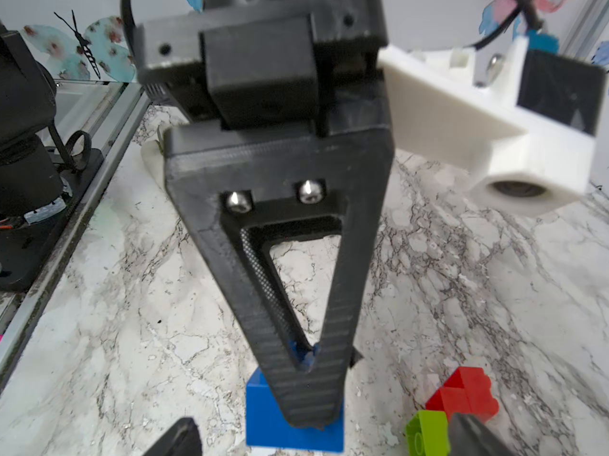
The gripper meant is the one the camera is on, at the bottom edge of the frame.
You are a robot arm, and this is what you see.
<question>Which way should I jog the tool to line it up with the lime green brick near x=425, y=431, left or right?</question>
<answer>right</answer>
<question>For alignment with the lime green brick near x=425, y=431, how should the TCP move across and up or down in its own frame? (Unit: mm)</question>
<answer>69 right, then 103 down</answer>
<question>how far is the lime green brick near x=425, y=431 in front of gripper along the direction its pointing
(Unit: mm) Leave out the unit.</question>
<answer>78</answer>
